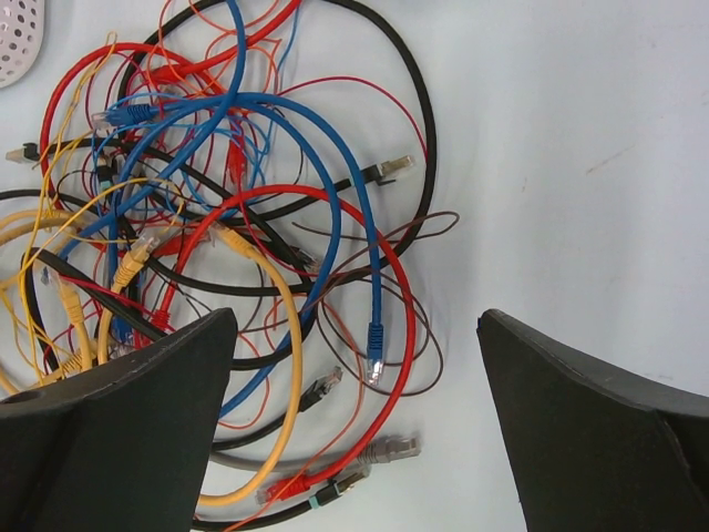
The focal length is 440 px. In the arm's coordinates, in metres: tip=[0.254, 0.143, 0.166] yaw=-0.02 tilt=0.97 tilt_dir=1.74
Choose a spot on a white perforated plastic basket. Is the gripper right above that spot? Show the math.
White perforated plastic basket: at (26, 47)
Going straight down, the gripper lands at: (413, 306)
Gap right in the image ≈ -0.316 m
Gap up in the image ≈ 0.214 m
Image right, in the arm's axes = (cos(yaw), sin(yaw)) = (cos(-0.02), sin(-0.02)) = (1.000, -0.020)
Image up, in the arm's axes = (-sin(yaw), cos(yaw)) = (0.020, 1.000)
Move = gap right · image right + gap up · image up = -0.316 · (1.000, -0.020) + 0.214 · (0.020, 1.000) = (-0.312, 0.220) m
Goal = tip + move = (0.254, 0.143) + (-0.312, 0.220) = (-0.058, 0.363) m
Distance to move = √((-0.312)² + 0.220²) = 0.382 m
Lined up (within 0.02 m)? 0.382 ≥ 0.02, so no
